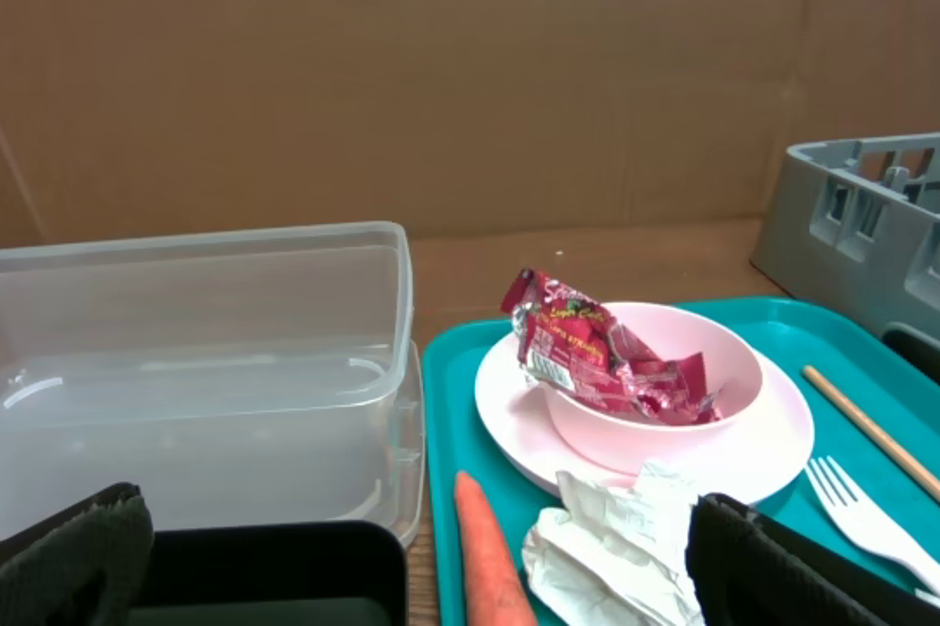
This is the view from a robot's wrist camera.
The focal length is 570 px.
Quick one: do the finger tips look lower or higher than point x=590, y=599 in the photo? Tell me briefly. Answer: The finger tips are higher in the photo.
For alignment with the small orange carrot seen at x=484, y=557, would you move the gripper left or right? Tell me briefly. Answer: The small orange carrot seen at x=484, y=557? right.
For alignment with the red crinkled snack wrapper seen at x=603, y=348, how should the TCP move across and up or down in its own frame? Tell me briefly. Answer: It's 0.106 metres to the right and 0.090 metres down.
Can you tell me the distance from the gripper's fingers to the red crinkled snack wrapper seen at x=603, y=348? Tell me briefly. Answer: That's about 0.257 metres.
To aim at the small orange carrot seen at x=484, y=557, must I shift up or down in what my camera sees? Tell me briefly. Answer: Down in the wrist-cam view.
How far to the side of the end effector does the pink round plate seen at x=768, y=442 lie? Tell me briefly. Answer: Roughly 0.183 metres to the right.
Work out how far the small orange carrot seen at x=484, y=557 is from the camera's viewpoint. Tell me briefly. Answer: Somewhere near 0.247 metres.
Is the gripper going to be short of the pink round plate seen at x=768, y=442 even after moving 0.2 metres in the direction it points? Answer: No.
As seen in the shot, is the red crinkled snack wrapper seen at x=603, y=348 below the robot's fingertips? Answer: No.
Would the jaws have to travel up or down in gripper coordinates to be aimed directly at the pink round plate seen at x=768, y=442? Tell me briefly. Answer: It's down in the gripper's frame.
